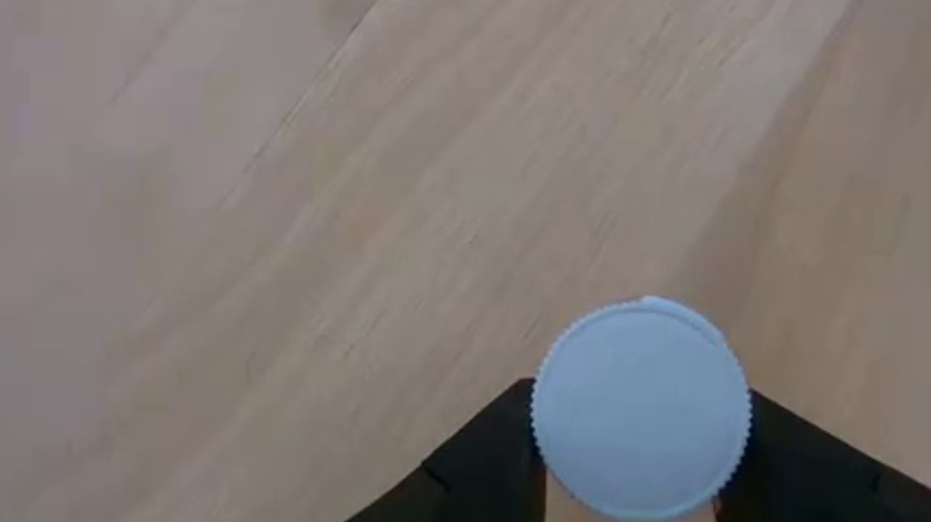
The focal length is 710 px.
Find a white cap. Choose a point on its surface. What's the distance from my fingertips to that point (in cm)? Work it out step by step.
Where the fingertips would meet: pixel (624, 416), depth ≈ 11.0 cm
White cap: pixel (642, 392), depth ≈ 8.8 cm
Forward = object depth - fingertip depth = 8.8 - 11.0 = -2.2 cm
Right of the fingertips ≈ 0.0 cm
Down from the fingertips ≈ -0.7 cm
Straight-line distance = √(forward² + right² + down²) = √((-2.2)² + 0.0² + (-0.7)²) = 2.3 cm
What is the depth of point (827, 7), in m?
0.162
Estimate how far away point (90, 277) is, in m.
0.185
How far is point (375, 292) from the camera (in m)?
0.148
